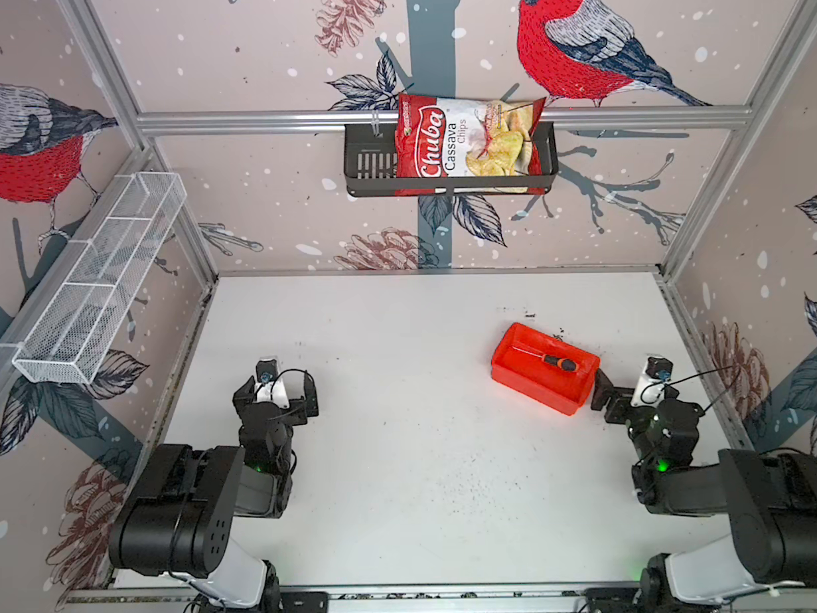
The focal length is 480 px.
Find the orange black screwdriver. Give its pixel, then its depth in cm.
(567, 365), 102.4 cm
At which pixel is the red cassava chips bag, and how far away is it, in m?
(437, 136), 0.892 m
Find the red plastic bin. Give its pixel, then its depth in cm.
(546, 369), 104.6 cm
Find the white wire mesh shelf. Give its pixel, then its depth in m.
(69, 341), 0.709 m
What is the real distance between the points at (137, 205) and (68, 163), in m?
0.136
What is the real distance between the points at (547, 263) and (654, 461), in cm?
64.5
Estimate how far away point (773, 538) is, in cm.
44.4
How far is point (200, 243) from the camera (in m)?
1.205
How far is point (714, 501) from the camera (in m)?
0.571
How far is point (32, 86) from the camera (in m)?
0.721
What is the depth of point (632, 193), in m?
1.109
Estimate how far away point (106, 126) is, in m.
0.898
